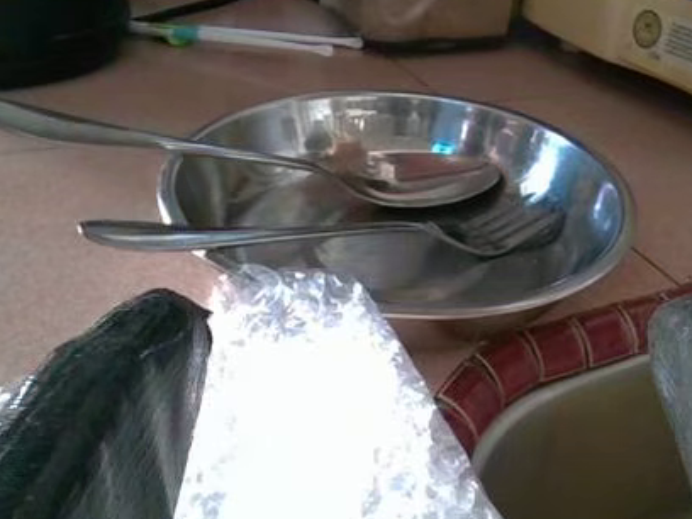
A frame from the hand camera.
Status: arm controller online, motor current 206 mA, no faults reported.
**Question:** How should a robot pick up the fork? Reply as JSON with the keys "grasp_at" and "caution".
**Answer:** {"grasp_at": "the handle", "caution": "keep the prongs pointed away from people"}

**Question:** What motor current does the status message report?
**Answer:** The reported motor current is 206 mA.

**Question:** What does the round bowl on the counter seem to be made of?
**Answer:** It seems to be made of shiny metal, probably stainless steel.

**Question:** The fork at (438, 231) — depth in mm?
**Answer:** about 264 millimeters

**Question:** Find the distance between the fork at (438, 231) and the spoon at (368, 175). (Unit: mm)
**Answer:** about 39 millimeters

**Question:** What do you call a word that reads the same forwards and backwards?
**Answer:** A palindrome

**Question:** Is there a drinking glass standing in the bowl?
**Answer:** No, there is no drinking glass in the bowl.

